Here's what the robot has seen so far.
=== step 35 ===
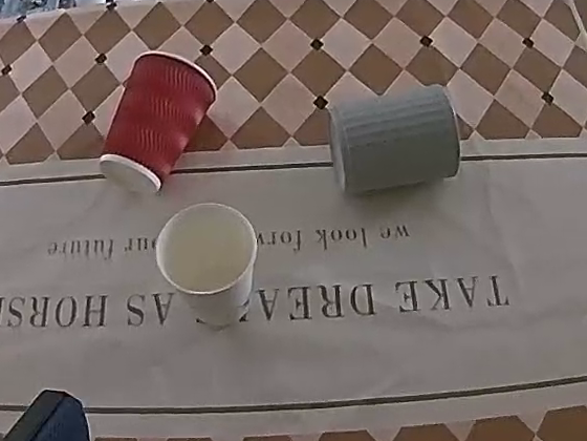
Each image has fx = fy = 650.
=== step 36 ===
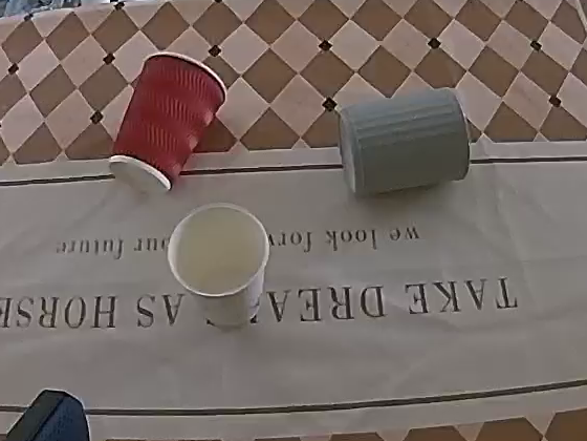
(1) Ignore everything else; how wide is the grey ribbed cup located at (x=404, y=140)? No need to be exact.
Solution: 111 mm
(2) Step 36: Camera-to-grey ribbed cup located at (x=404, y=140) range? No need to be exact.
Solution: 543 mm
